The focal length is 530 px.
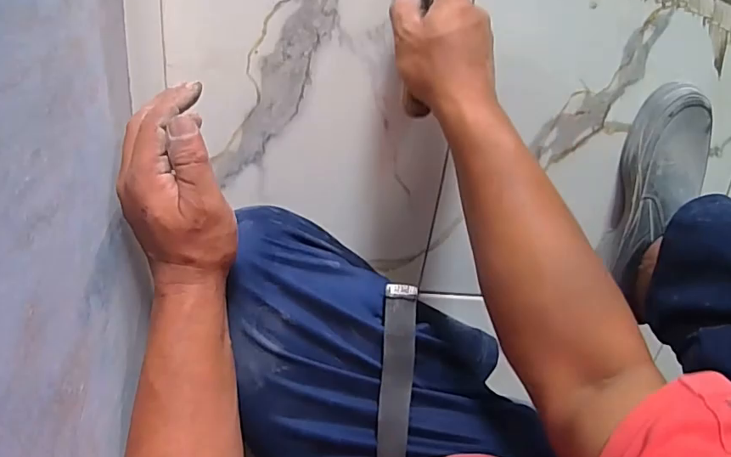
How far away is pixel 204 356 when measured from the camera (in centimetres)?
31.6

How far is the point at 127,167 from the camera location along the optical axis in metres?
0.312

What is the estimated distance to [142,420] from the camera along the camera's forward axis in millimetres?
299

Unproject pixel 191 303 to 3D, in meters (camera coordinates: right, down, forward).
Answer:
(-0.110, 0.048, 0.317)

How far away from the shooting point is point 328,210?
521 millimetres

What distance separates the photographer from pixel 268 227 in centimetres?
38.3

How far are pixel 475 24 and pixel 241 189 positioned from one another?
27.1 centimetres

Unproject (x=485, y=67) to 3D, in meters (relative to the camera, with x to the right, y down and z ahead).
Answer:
(0.091, -0.121, 0.375)

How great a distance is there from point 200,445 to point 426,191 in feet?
1.085

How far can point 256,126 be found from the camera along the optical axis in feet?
1.567

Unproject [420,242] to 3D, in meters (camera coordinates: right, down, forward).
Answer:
(0.058, 0.015, 0.551)

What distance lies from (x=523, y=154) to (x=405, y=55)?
115 mm

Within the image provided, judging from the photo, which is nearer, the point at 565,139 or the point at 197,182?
the point at 197,182

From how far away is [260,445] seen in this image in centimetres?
39.5

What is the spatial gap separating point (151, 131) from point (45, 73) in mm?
87

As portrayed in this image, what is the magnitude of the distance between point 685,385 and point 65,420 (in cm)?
34.5

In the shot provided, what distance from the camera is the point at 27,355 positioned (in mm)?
210

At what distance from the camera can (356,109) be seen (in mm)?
479

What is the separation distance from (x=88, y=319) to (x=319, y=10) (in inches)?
12.43
